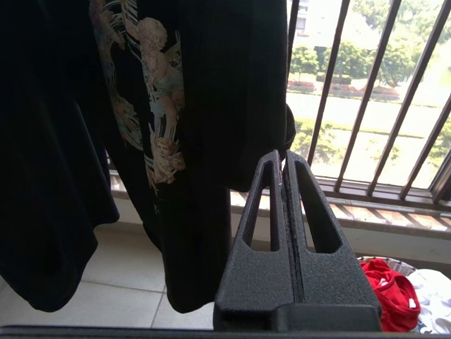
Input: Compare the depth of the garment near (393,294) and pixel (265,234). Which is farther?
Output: Pixel (265,234).
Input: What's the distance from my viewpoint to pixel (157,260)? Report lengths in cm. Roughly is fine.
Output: 129cm.
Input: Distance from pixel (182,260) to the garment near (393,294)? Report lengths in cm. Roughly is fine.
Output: 56cm.
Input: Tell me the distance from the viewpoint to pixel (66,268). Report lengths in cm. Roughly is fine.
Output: 59cm.
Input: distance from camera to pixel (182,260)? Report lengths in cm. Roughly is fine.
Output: 52cm.
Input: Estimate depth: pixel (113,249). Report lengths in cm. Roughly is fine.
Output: 132cm.
